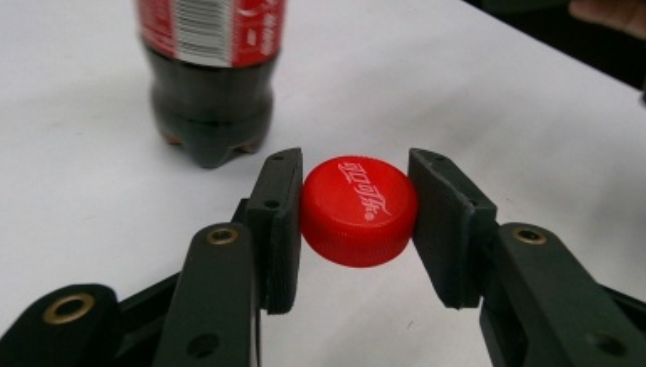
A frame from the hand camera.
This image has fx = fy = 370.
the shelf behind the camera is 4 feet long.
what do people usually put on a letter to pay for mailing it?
a postage stamp
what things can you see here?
there's a red bottle cap between two dark gripper fingers, a bottle of dark liquid with a red label, a white surface and part of a hand.
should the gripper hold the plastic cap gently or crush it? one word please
gently
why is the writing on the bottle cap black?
it's not, the writing is white
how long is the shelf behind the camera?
the shelf is 4 feet long.
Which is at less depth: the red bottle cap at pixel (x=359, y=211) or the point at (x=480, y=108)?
The red bottle cap at pixel (x=359, y=211).
